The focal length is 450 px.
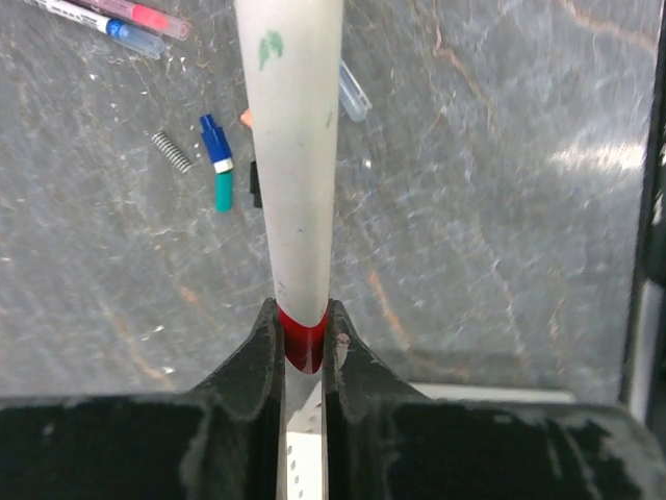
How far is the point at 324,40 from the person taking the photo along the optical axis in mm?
60

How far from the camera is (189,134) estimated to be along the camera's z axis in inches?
13.20

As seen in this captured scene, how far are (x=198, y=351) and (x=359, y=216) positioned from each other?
0.692 feet

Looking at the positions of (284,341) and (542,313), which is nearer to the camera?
(284,341)

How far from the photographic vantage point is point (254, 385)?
79mm

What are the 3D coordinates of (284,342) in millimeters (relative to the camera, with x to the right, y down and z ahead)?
(-11, 21, 103)

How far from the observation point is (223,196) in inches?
13.29

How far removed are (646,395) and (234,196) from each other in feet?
1.057

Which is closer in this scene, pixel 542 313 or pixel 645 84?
pixel 645 84

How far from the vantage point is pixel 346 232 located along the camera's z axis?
33.0 centimetres

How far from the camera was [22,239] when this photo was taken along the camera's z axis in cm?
42.9

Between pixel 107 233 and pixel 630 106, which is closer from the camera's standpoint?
pixel 630 106

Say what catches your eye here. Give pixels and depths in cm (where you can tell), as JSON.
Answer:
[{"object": "pen", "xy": [297, 156], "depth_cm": 7.3}, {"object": "clear cap", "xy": [354, 92]}, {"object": "small spring", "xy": [170, 151], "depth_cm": 34.5}]

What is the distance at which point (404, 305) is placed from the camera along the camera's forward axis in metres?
0.338

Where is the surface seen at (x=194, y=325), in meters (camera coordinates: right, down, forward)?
(-0.128, 0.069, 0.405)

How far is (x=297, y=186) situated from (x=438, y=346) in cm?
29.1

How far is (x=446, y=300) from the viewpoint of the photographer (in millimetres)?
327

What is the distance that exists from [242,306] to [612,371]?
0.913ft
